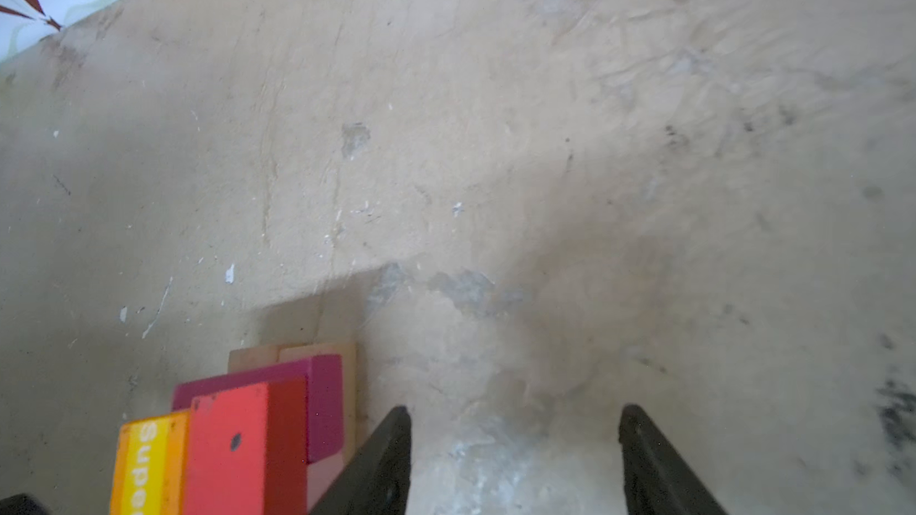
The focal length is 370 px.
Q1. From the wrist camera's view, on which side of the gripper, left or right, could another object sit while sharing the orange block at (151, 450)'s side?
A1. left

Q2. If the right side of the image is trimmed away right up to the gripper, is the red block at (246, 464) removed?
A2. no

